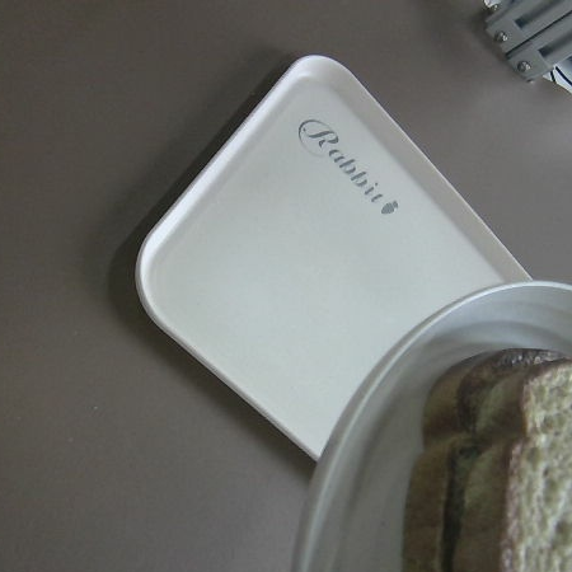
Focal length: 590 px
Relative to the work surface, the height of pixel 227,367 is 0 cm.
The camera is 29 cm above the work surface.
